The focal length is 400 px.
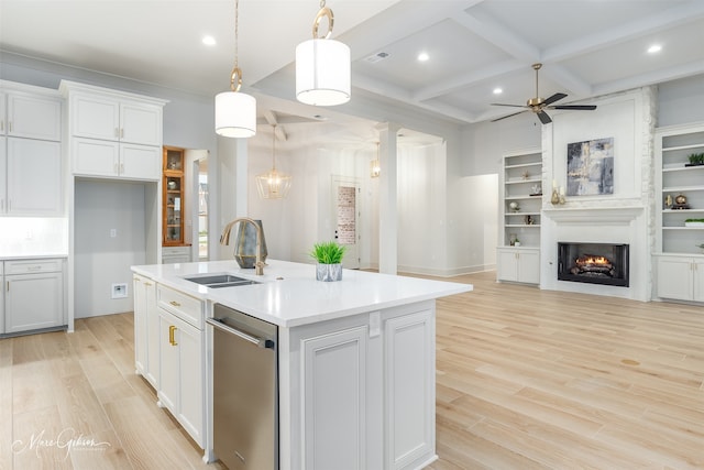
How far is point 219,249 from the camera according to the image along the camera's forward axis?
18.6ft

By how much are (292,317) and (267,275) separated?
1.24 meters

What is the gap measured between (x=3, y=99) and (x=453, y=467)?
523 centimetres

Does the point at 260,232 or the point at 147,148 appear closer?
the point at 260,232

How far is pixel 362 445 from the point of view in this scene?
1.60 metres

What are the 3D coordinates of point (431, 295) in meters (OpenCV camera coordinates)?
(0.37, 0.28, 1.82)

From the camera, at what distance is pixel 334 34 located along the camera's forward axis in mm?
3760

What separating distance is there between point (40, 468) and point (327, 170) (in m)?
7.70

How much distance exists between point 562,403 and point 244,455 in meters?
2.03

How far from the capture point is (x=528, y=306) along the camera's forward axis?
18.3ft

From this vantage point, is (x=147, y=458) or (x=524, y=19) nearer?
(x=147, y=458)

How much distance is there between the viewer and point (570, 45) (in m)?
4.84

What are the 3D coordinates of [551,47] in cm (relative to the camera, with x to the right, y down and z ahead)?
(253, -237, 502)

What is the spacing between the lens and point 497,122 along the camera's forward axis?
8055 mm

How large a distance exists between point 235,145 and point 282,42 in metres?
1.67

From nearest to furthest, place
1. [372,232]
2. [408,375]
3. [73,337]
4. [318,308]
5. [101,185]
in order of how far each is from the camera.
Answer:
[318,308], [408,375], [73,337], [101,185], [372,232]

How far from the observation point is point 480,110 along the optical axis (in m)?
7.88

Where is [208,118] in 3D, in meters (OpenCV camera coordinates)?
(-2.01, -1.64, 5.55)

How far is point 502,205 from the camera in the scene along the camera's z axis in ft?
26.1

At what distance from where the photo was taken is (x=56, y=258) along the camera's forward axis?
4.23 m

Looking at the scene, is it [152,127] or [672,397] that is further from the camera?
[152,127]

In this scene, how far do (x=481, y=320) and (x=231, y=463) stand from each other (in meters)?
3.63

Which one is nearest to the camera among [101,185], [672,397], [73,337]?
[672,397]
